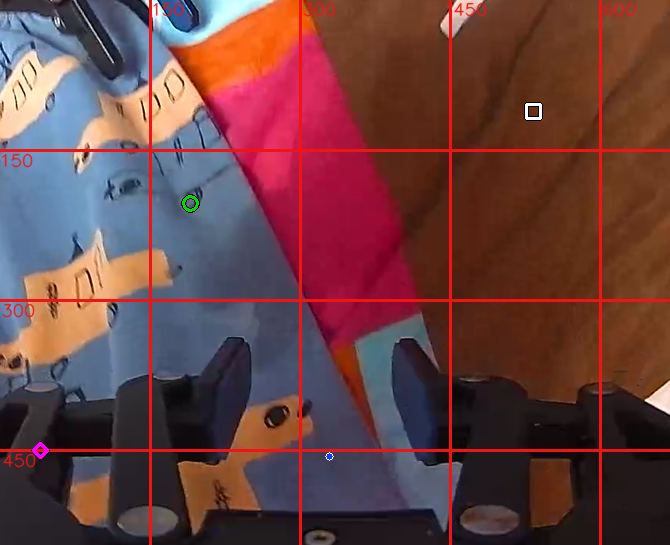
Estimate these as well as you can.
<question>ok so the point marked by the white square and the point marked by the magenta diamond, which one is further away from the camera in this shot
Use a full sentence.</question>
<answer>Between the point marked by the white square and the point marked by the magenta diamond, the object deeper in the scene is the point marked by the white square.</answer>
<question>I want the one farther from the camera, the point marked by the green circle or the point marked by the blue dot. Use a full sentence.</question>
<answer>Ranking the point marked by the green circle and the point marked by the blue dot by depth, the farther comes out as the point marked by the green circle.</answer>
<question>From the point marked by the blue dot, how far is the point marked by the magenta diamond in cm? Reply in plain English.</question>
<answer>Straight-line distance, the point marked by the blue dot to the point marked by the magenta diamond: 12 cm.</answer>
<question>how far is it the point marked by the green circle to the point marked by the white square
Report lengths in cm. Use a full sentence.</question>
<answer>In the real scene, the point marked by the green circle and the point marked by the white square are separated by 14 cm, point to point.</answer>
